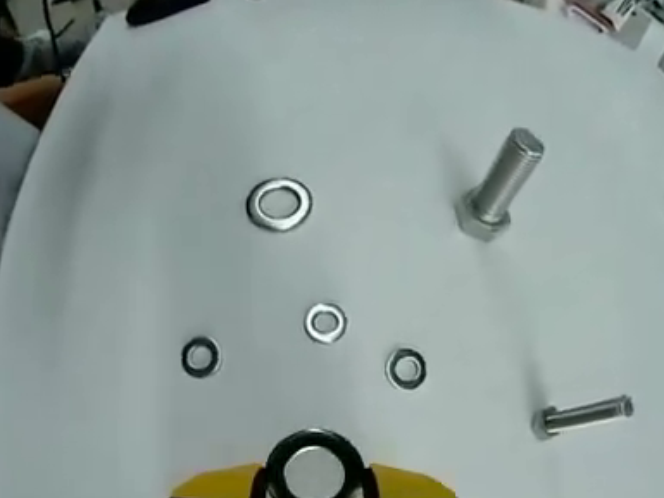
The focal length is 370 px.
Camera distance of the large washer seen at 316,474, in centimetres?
11.4 cm.
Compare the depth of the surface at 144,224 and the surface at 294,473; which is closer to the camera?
The surface at 294,473.
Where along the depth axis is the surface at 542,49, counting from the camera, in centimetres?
36.5 cm.
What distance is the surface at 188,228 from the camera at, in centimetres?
18.6 cm.
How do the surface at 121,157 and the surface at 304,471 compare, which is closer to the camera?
The surface at 304,471.
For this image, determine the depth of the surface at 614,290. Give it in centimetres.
18.6 cm.
